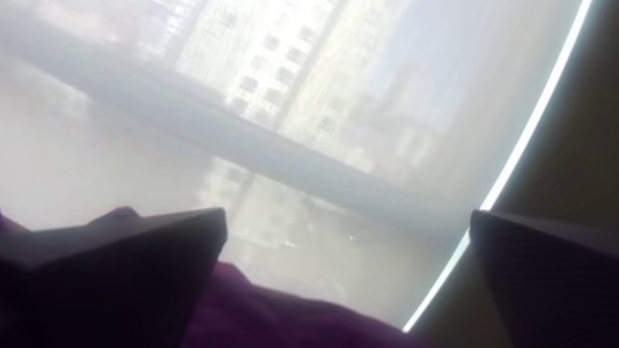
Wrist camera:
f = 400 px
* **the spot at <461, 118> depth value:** 636 mm
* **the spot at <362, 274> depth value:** 709 mm
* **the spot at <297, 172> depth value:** 614 mm
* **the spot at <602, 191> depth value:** 552 mm
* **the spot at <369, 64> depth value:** 573 mm
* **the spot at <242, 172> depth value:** 595 mm
